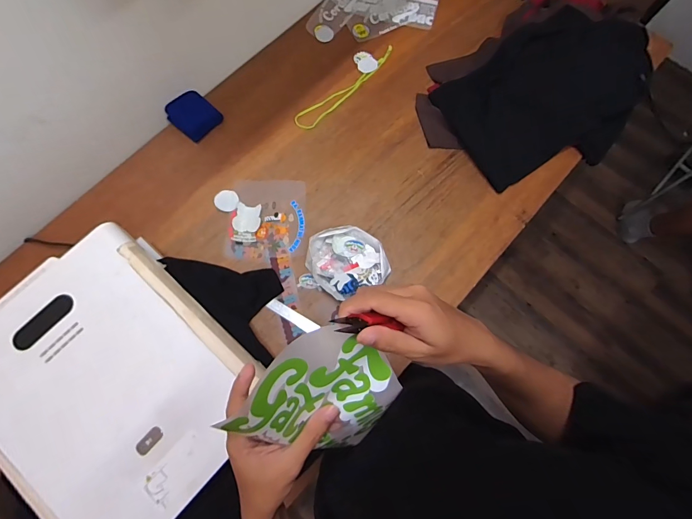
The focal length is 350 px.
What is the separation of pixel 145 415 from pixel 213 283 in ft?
0.965

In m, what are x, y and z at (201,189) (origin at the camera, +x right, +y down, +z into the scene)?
(-0.383, -0.187, 0.929)

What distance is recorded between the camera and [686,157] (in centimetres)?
177.9

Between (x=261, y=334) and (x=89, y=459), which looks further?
(x=261, y=334)

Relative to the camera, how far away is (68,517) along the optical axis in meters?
0.574

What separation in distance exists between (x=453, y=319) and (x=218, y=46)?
3.199ft

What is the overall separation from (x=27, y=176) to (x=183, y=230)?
35.3cm

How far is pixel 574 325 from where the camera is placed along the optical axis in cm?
163.5

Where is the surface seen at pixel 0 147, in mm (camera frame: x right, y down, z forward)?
(-734, -238, 745)

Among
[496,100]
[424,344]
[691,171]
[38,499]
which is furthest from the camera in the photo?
[691,171]

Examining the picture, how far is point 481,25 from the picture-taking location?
41.61 inches

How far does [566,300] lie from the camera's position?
1.651 metres

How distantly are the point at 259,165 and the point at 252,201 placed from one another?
0.350 ft

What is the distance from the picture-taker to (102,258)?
0.678 meters

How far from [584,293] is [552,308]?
0.201 metres

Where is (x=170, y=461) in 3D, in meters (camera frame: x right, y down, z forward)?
(-0.298, 0.344, 0.596)

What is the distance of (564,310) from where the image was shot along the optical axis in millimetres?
1640

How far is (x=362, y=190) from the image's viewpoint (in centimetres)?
91.9

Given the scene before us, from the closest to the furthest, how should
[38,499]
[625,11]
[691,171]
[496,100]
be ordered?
1. [38,499]
2. [496,100]
3. [625,11]
4. [691,171]

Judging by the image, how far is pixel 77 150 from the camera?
0.862 m

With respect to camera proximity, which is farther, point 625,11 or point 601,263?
point 601,263

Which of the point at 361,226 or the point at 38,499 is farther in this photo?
the point at 361,226

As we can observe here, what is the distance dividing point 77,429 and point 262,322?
374mm
